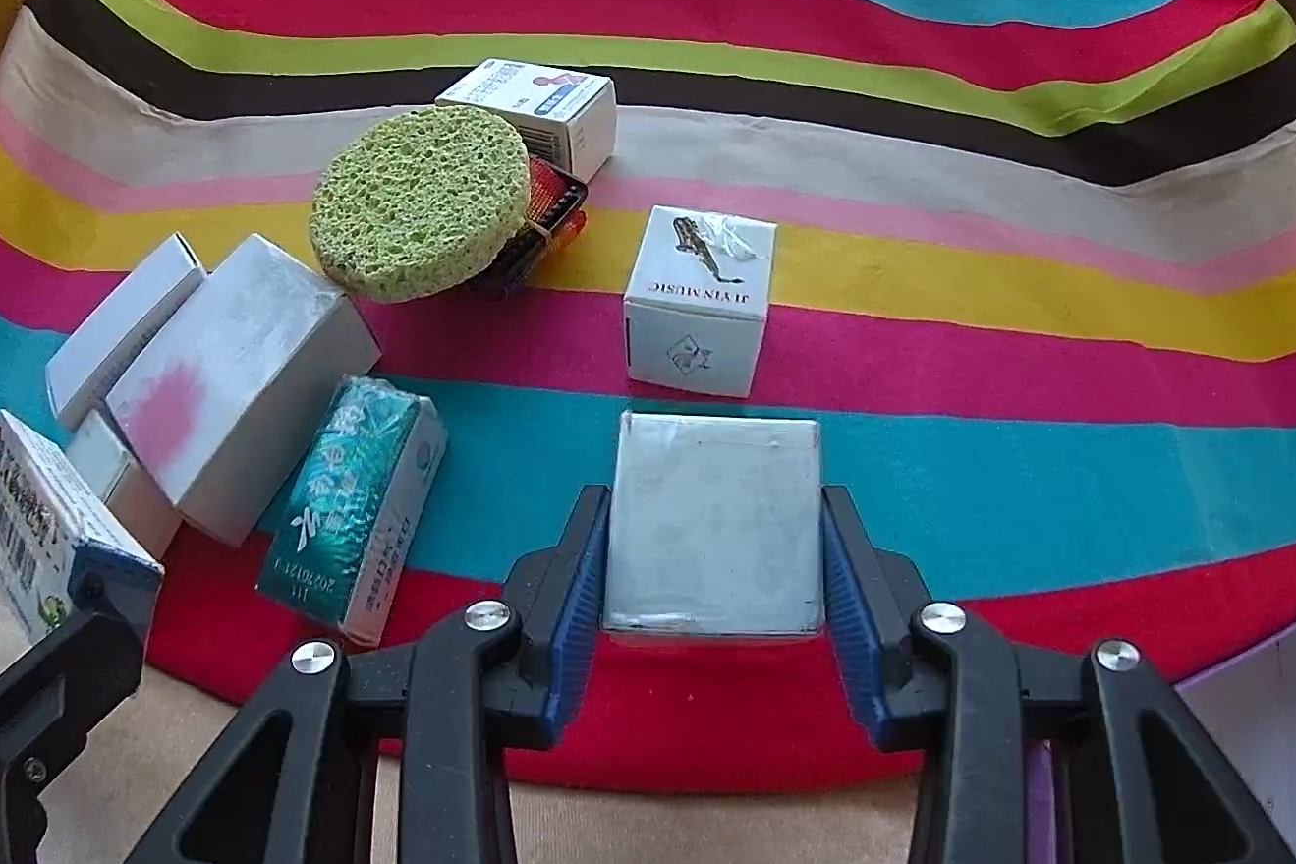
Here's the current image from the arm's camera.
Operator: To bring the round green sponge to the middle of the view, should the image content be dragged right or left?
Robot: Right
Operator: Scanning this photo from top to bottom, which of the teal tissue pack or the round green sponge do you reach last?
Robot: The teal tissue pack
